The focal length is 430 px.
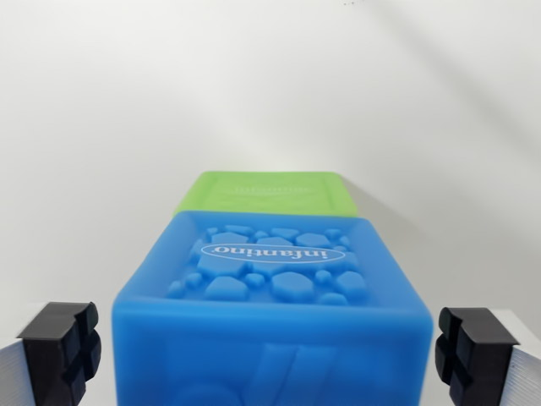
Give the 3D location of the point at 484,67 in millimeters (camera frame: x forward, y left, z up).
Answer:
(152, -73, 48)

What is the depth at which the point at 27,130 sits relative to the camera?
0.518ft

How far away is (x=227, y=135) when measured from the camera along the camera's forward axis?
0.159 metres

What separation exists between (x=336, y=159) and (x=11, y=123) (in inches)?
4.71

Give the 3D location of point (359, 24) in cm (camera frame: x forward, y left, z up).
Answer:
(14.8, -2.8, 6.2)

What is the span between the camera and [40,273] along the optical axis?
0.174 meters

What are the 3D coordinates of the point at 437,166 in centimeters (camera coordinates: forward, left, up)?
(16.2, -6.0, 1.4)

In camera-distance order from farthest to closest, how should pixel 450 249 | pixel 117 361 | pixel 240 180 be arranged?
pixel 450 249
pixel 240 180
pixel 117 361

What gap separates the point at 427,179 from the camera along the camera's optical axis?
16.3 centimetres

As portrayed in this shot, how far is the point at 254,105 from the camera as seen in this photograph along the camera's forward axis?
0.510 ft

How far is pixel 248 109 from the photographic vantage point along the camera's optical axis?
0.156 m

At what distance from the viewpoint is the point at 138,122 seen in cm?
15.7

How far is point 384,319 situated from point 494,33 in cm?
12.5

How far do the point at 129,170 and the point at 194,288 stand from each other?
0.323 ft

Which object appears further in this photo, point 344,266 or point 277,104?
point 277,104

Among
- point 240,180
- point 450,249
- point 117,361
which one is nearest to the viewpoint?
point 117,361

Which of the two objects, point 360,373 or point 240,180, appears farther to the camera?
point 240,180

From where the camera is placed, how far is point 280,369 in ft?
0.236

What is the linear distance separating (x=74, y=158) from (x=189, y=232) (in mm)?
84

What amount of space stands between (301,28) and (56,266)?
0.431ft

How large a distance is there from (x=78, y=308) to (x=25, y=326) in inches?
0.44

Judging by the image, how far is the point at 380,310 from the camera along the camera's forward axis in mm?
72

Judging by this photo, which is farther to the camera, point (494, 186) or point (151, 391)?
point (494, 186)
